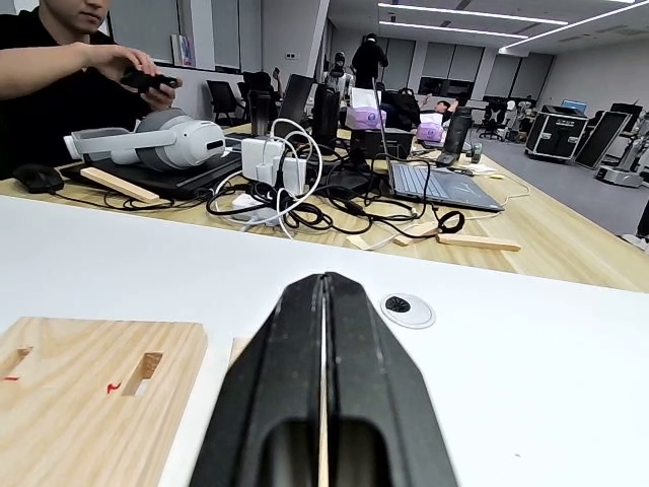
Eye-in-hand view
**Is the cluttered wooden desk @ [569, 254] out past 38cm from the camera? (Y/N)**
Y

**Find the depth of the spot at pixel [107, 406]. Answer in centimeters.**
~18.3cm

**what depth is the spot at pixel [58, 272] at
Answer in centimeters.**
~33.1cm

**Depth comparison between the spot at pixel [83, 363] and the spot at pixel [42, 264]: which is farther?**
The spot at pixel [42, 264]

